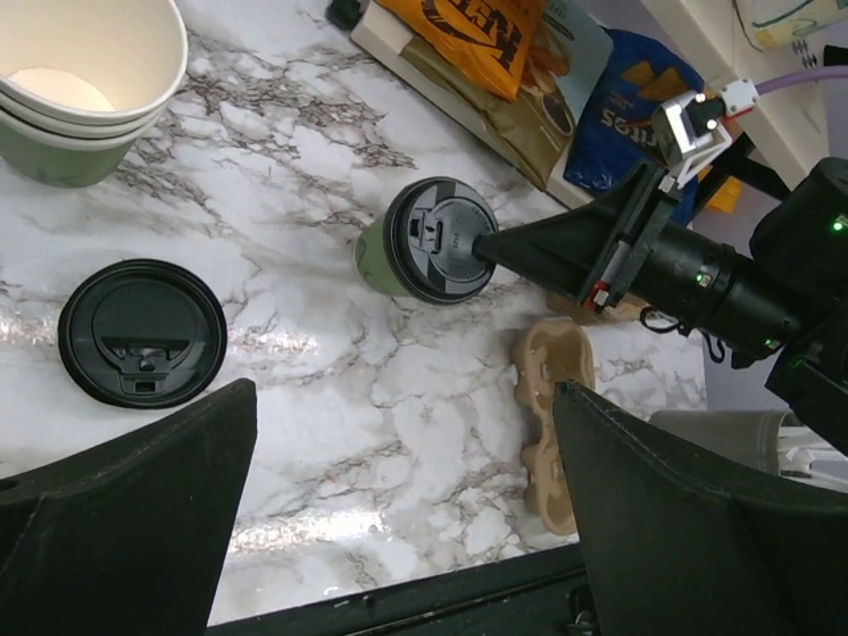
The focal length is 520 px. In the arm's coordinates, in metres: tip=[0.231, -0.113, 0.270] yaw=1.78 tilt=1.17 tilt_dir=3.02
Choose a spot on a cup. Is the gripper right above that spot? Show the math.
Cup: pixel (122, 49)
Going straight down, the gripper lands at: (189, 408)
Gap right in the picture ≈ -0.070 m
Gap up in the picture ≈ 0.182 m
Picture right, in the arm's axes = (cos(yaw), sin(yaw)) = (cos(1.78), sin(1.78)) = (-0.208, 0.978)
Picture up, in the arm's axes = (-sin(yaw), cos(yaw)) = (-0.978, -0.208)
Move = gap right × picture right + gap up × picture up = -0.070 × (-0.208, 0.978) + 0.182 × (-0.978, -0.208) = (-0.163, -0.106) m
New position = tip + move = (0.231, -0.113) + (-0.163, -0.106) = (0.068, -0.219) m
Length of the move = √((-0.163)² + (-0.106)²) = 0.194 m
Lined up (within 0.02 m)? 0.194 ≥ 0.02, so no
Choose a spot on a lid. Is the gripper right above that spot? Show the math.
Lid: pixel (142, 327)
Going straight down, the gripper lands at: (189, 408)
Gap right in the picture ≈ -0.038 m
Gap up in the picture ≈ 0.049 m
Picture right, in the arm's axes = (cos(yaw), sin(yaw)) = (cos(1.78), sin(1.78)) = (-0.208, 0.978)
Picture up, in the arm's axes = (-sin(yaw), cos(yaw)) = (-0.978, -0.208)
Move = gap right × picture right + gap up × picture up = -0.038 × (-0.208, 0.978) + 0.049 × (-0.978, -0.208) = (-0.040, -0.047) m
New position = tip + move = (0.231, -0.113) + (-0.040, -0.047) = (0.191, -0.160) m
Length of the move = √((-0.040)² + (-0.047)²) = 0.062 m
Lined up (within 0.02 m)? 0.062 ≥ 0.02, so no
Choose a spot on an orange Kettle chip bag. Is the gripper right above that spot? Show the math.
Orange Kettle chip bag: pixel (484, 36)
Going straight down, the gripper lands at: (189, 408)
Gap right in the picture ≈ 0.208 m
Gap up in the picture ≈ 0.337 m
Picture right, in the arm's axes = (cos(yaw), sin(yaw)) = (cos(1.78), sin(1.78)) = (-0.208, 0.978)
Picture up, in the arm's axes = (-sin(yaw), cos(yaw)) = (-0.978, -0.208)
Move = gap right × picture right + gap up × picture up = 0.208 × (-0.208, 0.978) + 0.337 × (-0.978, -0.208) = (-0.373, 0.133) m
New position = tip + move = (0.231, -0.113) + (-0.373, 0.133) = (-0.142, 0.020) m
Length of the move = √((-0.373)² + 0.133²) = 0.396 m
Lined up (within 0.02 m)? 0.396 ≥ 0.02, so no
